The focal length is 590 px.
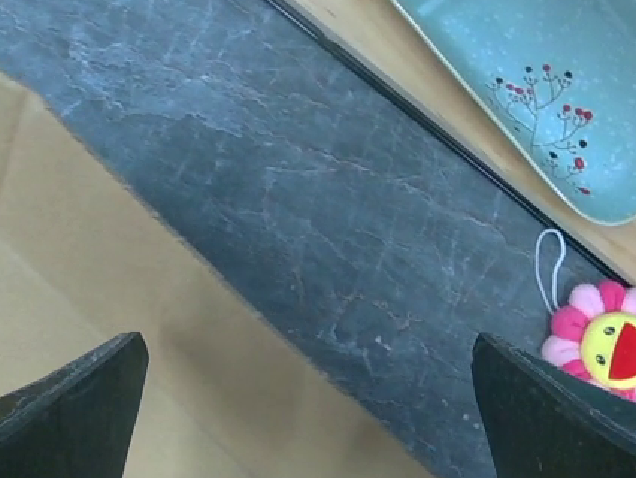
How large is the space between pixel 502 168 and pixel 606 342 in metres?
0.104

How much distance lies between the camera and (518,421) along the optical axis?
11.8 cm

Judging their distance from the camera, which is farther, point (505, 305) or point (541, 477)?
point (505, 305)

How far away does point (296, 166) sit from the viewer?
30.5cm

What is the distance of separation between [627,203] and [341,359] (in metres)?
0.160

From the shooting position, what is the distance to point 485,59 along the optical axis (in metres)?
0.301

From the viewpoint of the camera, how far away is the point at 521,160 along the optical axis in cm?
30.7

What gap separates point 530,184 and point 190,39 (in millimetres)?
193

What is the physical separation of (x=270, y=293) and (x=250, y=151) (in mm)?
74

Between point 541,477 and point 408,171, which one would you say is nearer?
point 541,477

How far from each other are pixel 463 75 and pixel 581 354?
0.154 metres

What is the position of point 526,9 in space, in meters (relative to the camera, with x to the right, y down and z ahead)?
(0.109, -0.119, 0.310)

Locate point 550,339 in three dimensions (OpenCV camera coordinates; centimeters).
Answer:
(12.2, 5.3, 30.4)

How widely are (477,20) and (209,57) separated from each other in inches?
5.47

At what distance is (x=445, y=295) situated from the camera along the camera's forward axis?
305 millimetres

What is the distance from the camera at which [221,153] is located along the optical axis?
30.0 centimetres

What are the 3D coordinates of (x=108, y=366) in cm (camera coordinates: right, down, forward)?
(-4.6, 2.8, 12.5)

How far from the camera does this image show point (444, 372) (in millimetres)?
298

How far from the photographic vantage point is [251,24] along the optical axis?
314mm

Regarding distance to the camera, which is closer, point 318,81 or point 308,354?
point 308,354

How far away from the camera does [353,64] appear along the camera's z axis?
1.032 ft

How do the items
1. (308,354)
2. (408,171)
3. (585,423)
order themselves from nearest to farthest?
(585,423) → (308,354) → (408,171)

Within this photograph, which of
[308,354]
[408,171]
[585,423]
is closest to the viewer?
[585,423]
